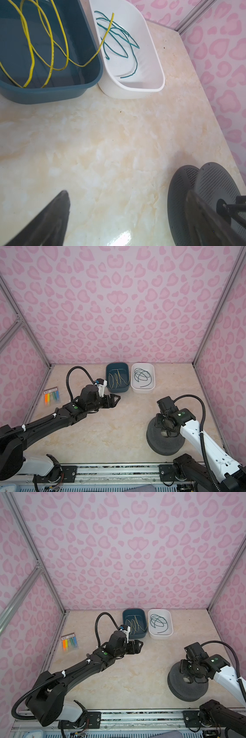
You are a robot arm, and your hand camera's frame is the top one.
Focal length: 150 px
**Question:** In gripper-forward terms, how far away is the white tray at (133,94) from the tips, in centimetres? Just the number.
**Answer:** 22.8

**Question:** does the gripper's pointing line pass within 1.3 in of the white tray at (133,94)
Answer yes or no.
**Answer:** yes

